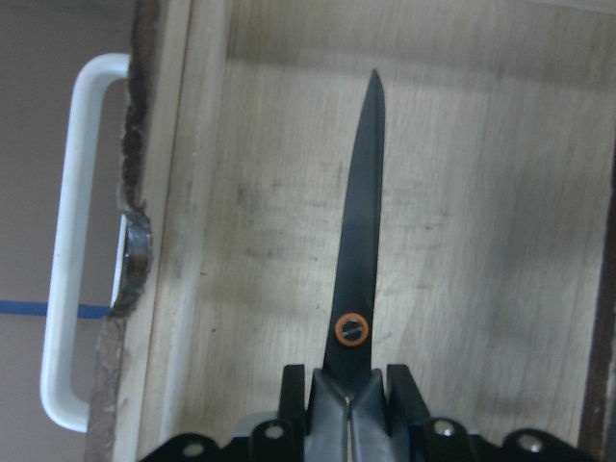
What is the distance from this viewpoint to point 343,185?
0.762 feet

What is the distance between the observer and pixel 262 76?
0.228 m

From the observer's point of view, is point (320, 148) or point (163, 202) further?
point (320, 148)

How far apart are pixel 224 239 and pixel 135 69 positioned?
9.7 centimetres

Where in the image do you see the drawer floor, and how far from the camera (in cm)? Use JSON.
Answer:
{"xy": [481, 242], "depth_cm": 23.5}

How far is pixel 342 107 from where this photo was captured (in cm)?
23.0

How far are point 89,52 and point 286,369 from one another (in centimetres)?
28.9

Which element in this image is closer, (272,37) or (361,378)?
(361,378)

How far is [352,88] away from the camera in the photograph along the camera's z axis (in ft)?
0.753

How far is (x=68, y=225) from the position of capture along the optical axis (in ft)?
0.640

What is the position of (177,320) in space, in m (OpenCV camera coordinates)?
(-0.061, 0.041, 0.202)

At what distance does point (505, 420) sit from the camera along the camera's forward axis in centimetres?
24.2

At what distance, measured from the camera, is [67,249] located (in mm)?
196

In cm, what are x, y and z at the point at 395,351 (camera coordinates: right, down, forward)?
(4.4, 6.5, 23.8)

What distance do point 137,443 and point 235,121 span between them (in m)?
0.159

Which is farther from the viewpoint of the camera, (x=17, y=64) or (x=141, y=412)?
(x=17, y=64)

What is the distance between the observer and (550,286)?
23.7cm

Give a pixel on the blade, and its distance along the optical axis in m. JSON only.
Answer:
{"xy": [361, 242], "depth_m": 0.141}

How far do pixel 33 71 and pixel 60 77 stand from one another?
1.9cm
